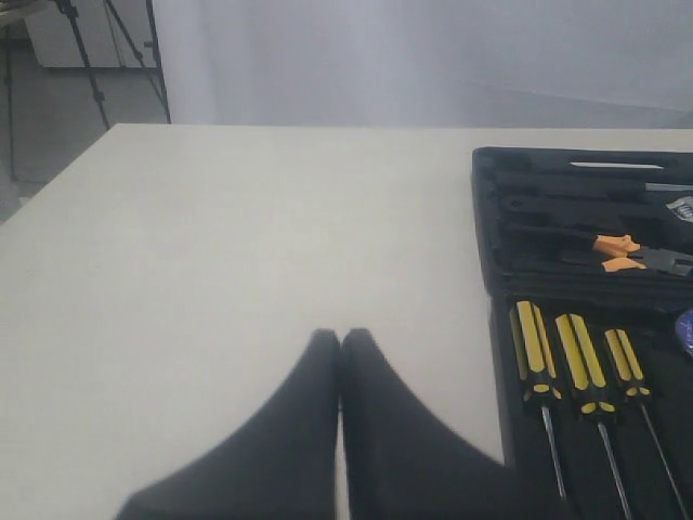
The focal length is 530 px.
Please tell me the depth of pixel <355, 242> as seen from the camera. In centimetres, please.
The camera is 47cm from pixel <355, 242>.
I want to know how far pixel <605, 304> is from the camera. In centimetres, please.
37cm from the camera.
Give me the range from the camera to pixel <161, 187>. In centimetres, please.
Roughly 56cm from the viewpoint.
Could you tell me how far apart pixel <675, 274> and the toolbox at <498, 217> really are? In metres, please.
Around 0.13m.
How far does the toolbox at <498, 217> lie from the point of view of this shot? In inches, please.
I'd say 18in.
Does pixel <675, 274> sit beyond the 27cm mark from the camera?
yes
